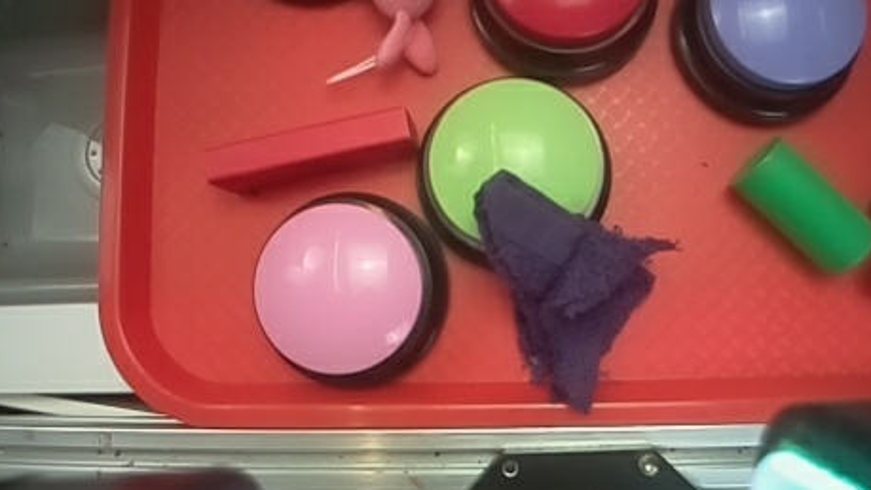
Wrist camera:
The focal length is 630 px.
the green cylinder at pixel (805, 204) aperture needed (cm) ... 3.0
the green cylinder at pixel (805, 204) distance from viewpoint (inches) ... 10.5
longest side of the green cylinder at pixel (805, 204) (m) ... 0.067
